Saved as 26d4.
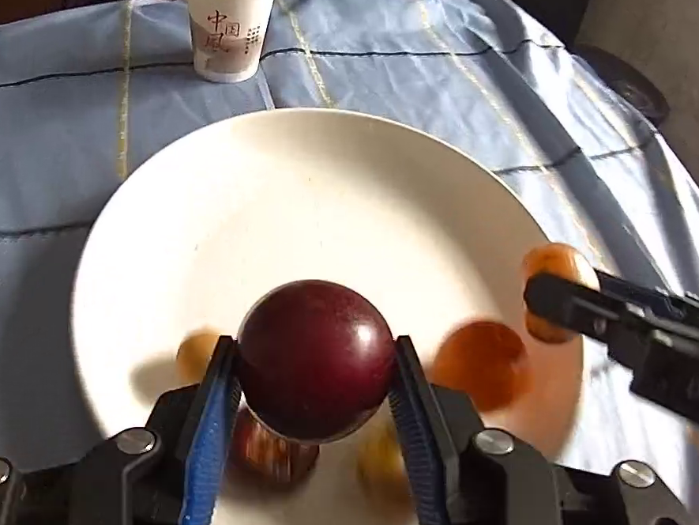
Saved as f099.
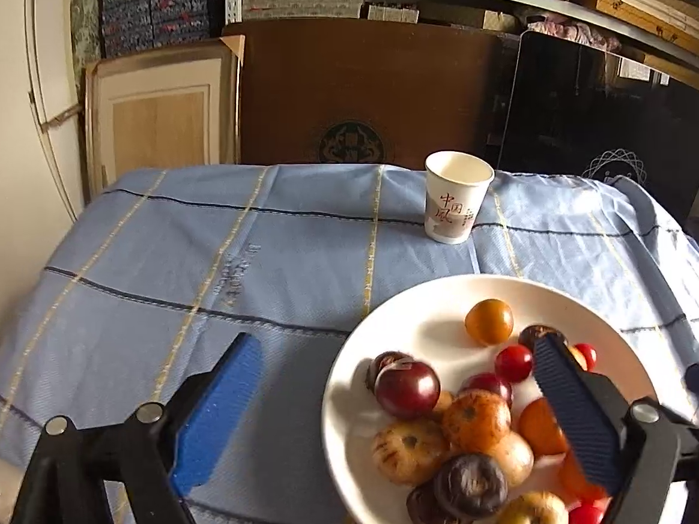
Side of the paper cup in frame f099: right.
